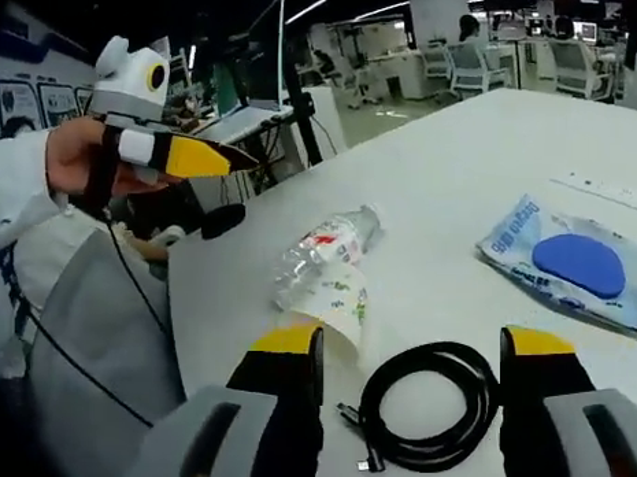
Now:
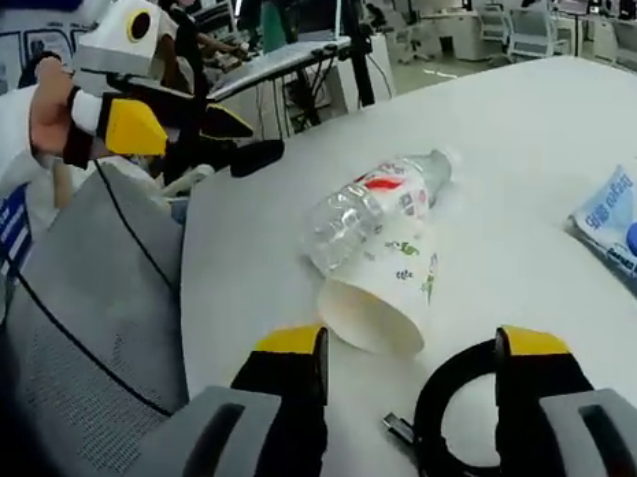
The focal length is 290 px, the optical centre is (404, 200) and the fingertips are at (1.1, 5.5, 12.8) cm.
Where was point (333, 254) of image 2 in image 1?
[291, 295]
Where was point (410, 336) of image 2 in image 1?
[348, 349]
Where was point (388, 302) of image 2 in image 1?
[325, 322]
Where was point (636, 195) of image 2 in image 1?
[542, 217]
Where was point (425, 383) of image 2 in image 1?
[367, 380]
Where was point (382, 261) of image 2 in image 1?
[321, 295]
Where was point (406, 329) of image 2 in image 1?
[344, 344]
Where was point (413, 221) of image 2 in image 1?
[347, 266]
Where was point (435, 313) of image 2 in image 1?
[366, 331]
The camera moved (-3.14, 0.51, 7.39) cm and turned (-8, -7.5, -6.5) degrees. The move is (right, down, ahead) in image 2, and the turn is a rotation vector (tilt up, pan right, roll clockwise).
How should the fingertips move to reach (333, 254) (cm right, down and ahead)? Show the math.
Same point in image 1: (291, 295)
Lens distortion: too large to triangulate
Depth: about 22.2 cm
Right of the camera: about -5.6 cm
Down from the camera: about 4.3 cm
From the fingertips = (right, down, depth) - fingertips = (-5.6, 4.3, 22.2) - (1.1, 5.5, 12.8) = (-6.7, -1.2, 9.4) cm
Is that point where the fingertips would close? no
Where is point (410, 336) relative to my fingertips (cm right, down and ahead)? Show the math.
Same point in image 1: (348, 349)
Lens distortion: too large to triangulate
Depth: about 15.5 cm
Right of the camera: about 0.3 cm
Down from the camera: about 7.9 cm
From the fingertips = (right, down, depth) - fingertips = (0.3, 7.9, 15.5) - (1.1, 5.5, 12.8) = (-0.8, 2.4, 2.7) cm
Is that point where the fingertips would close? no
